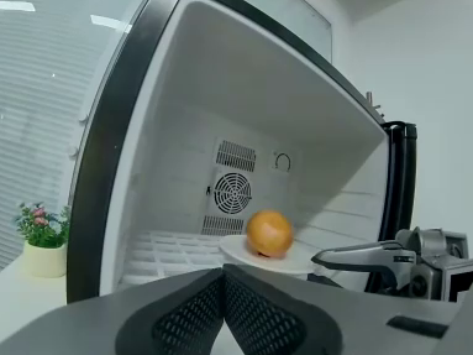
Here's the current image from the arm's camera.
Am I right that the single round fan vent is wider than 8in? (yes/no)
No.

